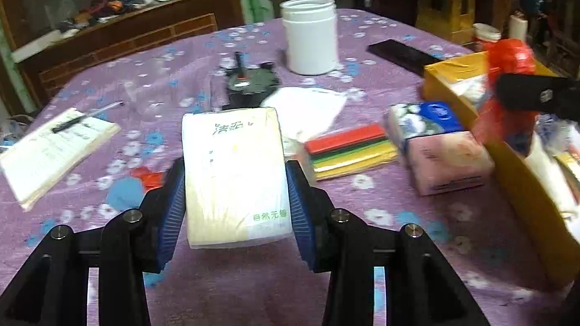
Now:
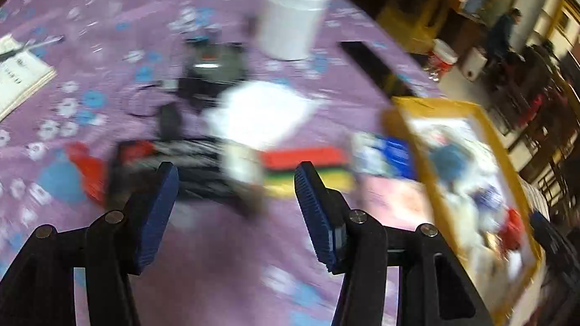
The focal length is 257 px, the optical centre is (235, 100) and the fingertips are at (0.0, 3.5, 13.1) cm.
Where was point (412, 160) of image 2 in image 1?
[456, 114]
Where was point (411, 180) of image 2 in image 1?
[458, 132]
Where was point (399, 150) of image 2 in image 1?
[440, 109]
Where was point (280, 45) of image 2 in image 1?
[307, 59]
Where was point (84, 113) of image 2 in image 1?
[147, 150]
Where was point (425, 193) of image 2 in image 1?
[475, 139]
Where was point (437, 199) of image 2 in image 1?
[489, 138]
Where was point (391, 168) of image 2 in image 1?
[435, 126]
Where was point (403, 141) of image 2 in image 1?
[442, 101]
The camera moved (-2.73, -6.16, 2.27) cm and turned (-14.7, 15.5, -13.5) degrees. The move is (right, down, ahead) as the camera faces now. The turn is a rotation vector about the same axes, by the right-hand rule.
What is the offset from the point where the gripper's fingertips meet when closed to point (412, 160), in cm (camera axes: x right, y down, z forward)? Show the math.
Same point in image 1: (456, 114)
Lens distortion: too large to triangulate
Depth by eye: about 23.2 cm
Right of the camera: about 20.0 cm
Down from the camera: about 6.7 cm
Offset = (right, down, depth) - fingertips = (20.0, 6.7, 23.2) - (0.0, 3.5, 13.1) = (20.0, 3.2, 10.1) cm
Between the fingers? no
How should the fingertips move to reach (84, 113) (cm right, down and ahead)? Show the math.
Same point in image 1: (147, 150)
Lens distortion: large, but it mostly cancels out here
Without the rotation = (147, 150) rotated by (14.7, -15.5, 13.5) degrees = (57, 52)
Disparity in y = 52 - 113 = -61 px
Pixels from centre = 52 - 100 = -48 px
Depth = (focal length * move down - pixels from centre * move ahead) / disparity = (257 * (-6.16) - (-48) * 2.27) / (-61) = (-1583.12 - (-108.96)) / (-61) = -1474.16 / (-61) = 24.2 cm
Right of the camera: about -16.2 cm
Down from the camera: about 1.5 cm
Offset = (right, down, depth) - fingertips = (-16.2, 1.5, 24.2) - (0.0, 3.5, 13.1) = (-16.2, -2.0, 11.1) cm
Between the fingers? no
